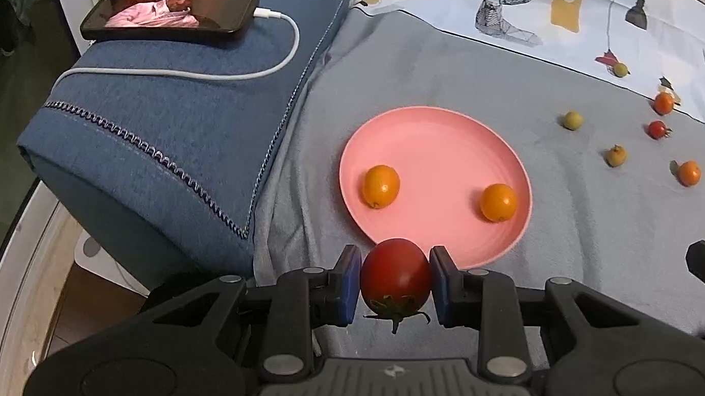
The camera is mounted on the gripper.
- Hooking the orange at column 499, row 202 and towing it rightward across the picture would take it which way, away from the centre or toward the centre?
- Away from the centre.
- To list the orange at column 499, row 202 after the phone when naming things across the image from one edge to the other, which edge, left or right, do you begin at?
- Left.
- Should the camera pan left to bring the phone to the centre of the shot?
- Yes.
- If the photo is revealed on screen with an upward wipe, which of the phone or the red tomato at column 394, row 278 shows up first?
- The red tomato.
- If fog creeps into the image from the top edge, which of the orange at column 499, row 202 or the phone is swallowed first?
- The phone.
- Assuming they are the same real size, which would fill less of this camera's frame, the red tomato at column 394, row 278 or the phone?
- The phone.
